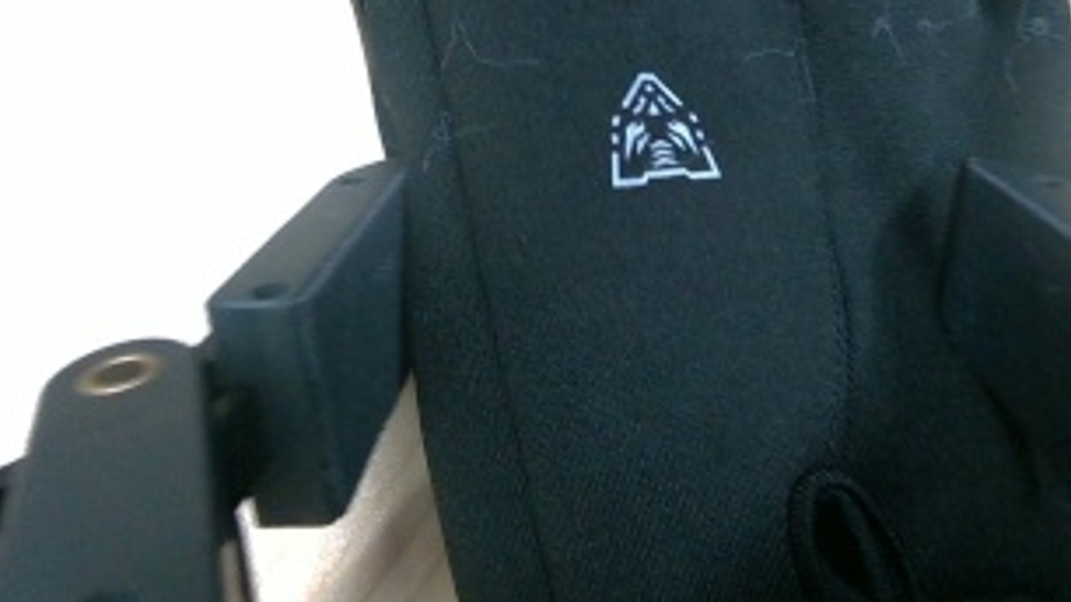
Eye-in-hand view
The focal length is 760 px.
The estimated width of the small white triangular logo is 12 millimeters.
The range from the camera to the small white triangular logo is 97 millimeters.
